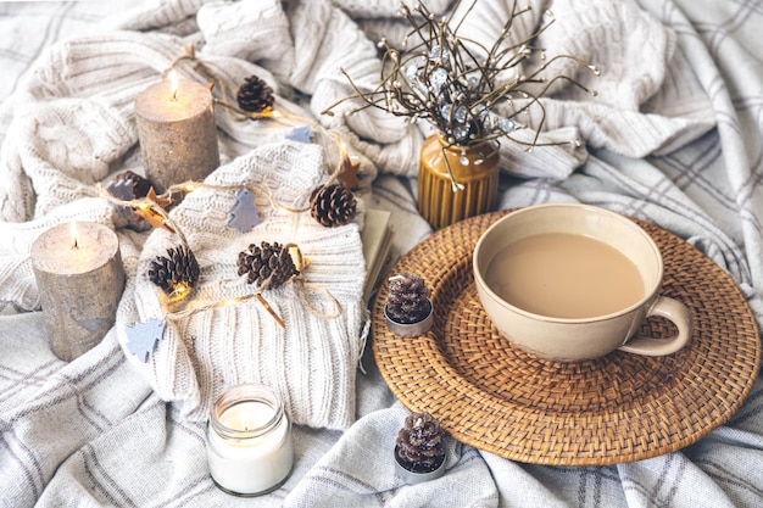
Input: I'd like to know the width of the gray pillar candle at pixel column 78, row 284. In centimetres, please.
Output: It's about 6.6 centimeters across.
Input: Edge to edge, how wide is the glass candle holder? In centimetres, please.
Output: roughly 6.0 centimeters
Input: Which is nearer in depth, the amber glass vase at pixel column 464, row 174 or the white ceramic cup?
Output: The white ceramic cup sits closer.
